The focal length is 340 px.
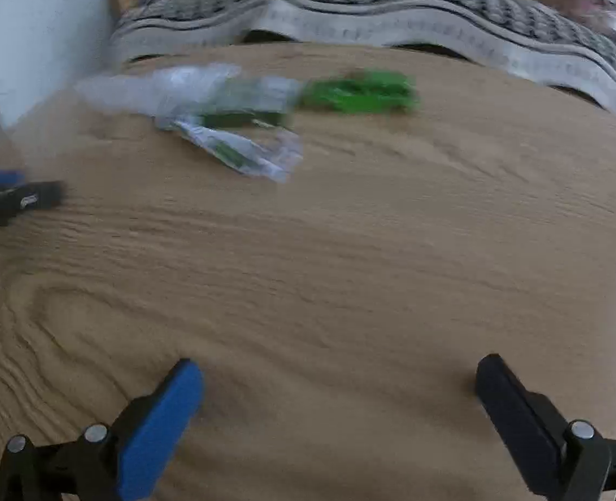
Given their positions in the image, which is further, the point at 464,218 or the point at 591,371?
the point at 464,218

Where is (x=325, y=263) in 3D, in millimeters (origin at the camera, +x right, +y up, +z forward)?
(8, -6, 151)

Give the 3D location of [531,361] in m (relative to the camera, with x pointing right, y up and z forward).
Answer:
(0.092, -0.045, 0.110)

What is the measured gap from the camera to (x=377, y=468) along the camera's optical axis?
9.5 cm

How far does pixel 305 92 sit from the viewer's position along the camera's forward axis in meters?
0.235

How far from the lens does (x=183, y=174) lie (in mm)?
205

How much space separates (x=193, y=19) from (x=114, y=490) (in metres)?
1.043

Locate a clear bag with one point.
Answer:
(157,90)

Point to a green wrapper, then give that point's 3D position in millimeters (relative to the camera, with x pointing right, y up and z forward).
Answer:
(360, 96), at (35, 109, 216)

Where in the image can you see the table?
(338, 294)

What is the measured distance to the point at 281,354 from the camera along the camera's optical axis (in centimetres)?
12.6

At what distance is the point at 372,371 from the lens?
0.118 m

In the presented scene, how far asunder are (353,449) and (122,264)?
0.146 m

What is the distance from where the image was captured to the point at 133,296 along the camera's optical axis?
149 mm

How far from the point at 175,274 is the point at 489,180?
0.606 ft

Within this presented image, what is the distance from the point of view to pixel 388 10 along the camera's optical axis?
25.18 inches

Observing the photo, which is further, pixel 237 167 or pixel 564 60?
pixel 564 60

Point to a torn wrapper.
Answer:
[240, 150]

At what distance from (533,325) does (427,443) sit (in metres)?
0.071

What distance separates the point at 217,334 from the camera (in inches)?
5.25

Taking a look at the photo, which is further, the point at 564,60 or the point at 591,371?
the point at 564,60
